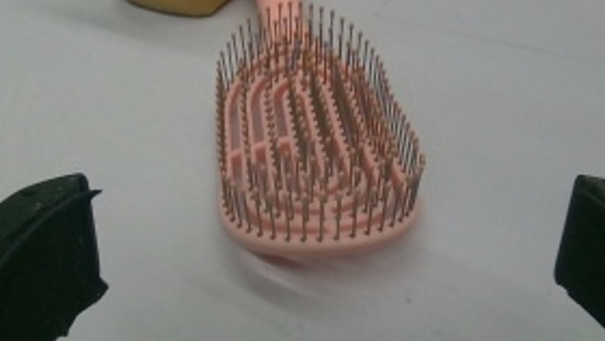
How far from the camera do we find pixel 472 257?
0.157m

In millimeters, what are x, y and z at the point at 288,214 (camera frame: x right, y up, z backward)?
(-5, -15, -154)

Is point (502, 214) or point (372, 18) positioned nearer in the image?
point (502, 214)

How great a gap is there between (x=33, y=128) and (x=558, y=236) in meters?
0.218

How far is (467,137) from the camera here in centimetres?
20.1

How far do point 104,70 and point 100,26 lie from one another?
0.048 metres

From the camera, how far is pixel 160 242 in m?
0.162

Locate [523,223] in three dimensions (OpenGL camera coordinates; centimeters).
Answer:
(7.8, -1.9, -16.7)

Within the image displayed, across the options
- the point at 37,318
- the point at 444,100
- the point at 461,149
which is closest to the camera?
the point at 37,318

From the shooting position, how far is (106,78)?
23.4cm

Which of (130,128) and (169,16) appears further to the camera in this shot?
(169,16)

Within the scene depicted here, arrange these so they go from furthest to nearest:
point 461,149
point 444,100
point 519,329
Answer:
point 444,100 > point 461,149 > point 519,329

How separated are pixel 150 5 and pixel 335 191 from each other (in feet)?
0.626

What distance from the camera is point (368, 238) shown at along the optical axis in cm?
15.1

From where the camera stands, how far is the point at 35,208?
70 mm

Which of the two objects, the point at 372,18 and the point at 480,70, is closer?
the point at 480,70

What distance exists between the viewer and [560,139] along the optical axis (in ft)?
0.653

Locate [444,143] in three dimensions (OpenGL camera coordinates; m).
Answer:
(0.059, 0.011, -0.198)

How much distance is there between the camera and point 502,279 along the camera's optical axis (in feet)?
0.495

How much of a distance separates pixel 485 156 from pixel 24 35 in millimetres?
257

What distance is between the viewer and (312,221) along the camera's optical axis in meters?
0.153

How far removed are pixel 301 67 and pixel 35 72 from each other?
0.464ft

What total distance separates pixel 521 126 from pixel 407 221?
0.080 meters
